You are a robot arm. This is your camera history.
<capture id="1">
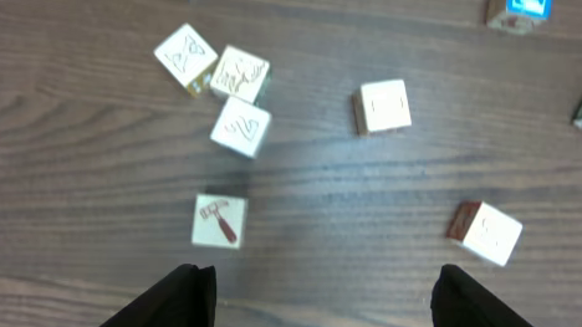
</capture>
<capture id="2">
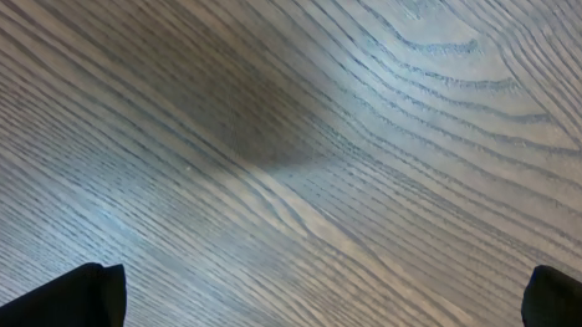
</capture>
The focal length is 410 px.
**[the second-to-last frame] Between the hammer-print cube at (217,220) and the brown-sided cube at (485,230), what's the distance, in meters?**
Approx. 0.169 meters.

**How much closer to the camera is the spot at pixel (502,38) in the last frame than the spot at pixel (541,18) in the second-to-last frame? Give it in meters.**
0.060 meters.

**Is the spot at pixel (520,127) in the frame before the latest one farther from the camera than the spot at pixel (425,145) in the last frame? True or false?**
True.

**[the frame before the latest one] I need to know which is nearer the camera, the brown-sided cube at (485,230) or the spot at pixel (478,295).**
The spot at pixel (478,295).

